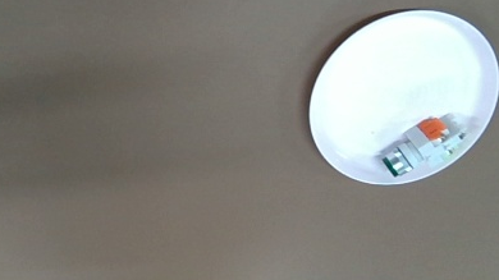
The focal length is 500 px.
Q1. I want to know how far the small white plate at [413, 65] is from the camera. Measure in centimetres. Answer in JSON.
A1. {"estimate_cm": 48.3}

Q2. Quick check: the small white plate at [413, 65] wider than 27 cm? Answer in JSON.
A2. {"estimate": false}

